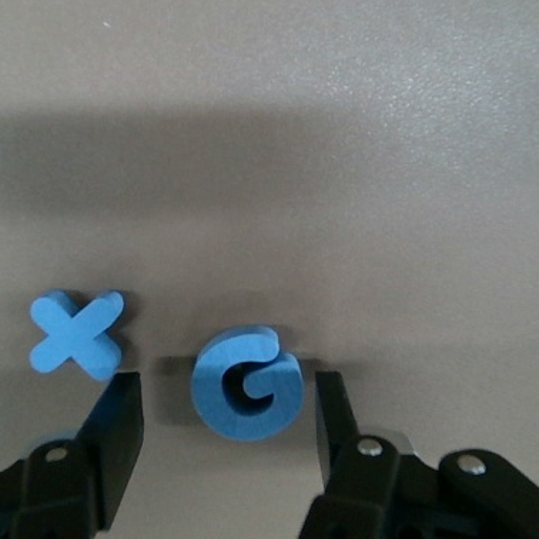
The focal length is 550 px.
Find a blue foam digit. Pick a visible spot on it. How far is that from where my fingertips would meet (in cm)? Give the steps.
Where the fingertips would meet: at (226, 400), depth ~ 16.4 cm
Blue foam digit: at (238, 418), depth ~ 15.7 cm
Ahead = object depth - fingertip depth = 15.7 - 16.4 = -0.7 cm
Right of the fingertips ~ 0.4 cm
Down from the fingertips ~ 0.3 cm
Total distance = sqrt(ahead**2 + right**2 + down**2) = sqrt((-0.7)**2 + 0.4**2 + 0.3**2) = 0.9 cm
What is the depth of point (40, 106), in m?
0.15
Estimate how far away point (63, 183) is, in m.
0.16
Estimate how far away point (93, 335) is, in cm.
15.6
